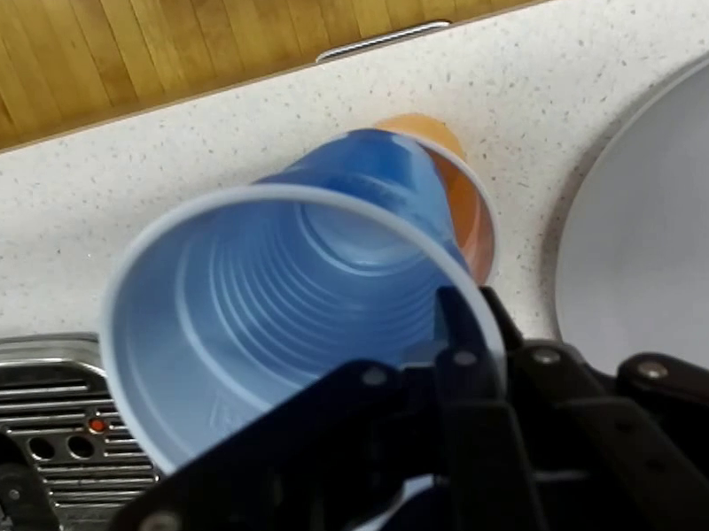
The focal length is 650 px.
Please compare the blue cup @ (284, 304) and pixel (627, 452) and say which is nearer to the camera.

pixel (627, 452)

Please compare pixel (98, 485) and pixel (198, 133) and say which is nearer to the camera.

pixel (198, 133)

Please compare pixel (529, 345) and pixel (657, 283) and say which is nearer to the camera.

pixel (529, 345)

Please compare pixel (643, 442) and pixel (603, 235) and say which is nearer to the camera.

pixel (643, 442)

Taking depth into account, what's the distance between the blue cup @ (284, 304) and pixel (643, 442), in inches? Leave out the unit.

5.5

